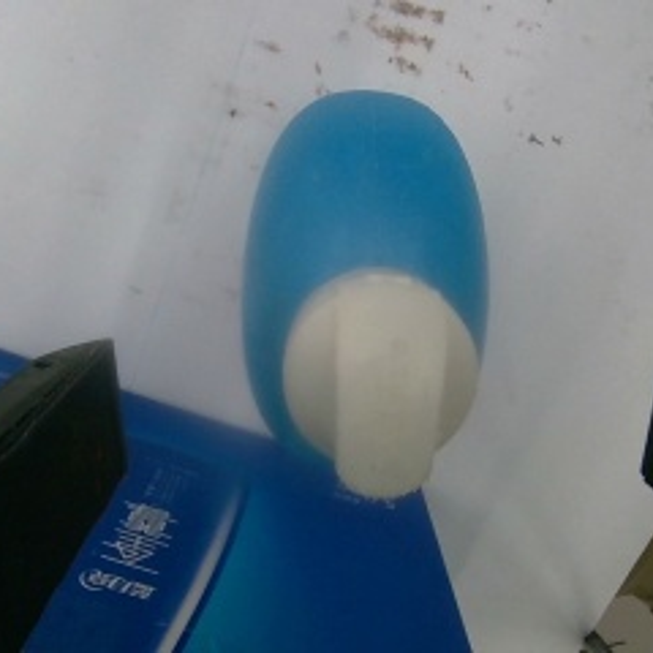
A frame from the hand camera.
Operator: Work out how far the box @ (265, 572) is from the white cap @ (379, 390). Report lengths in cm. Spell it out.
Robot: fifteen centimetres
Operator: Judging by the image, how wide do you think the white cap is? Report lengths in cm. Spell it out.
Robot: three centimetres
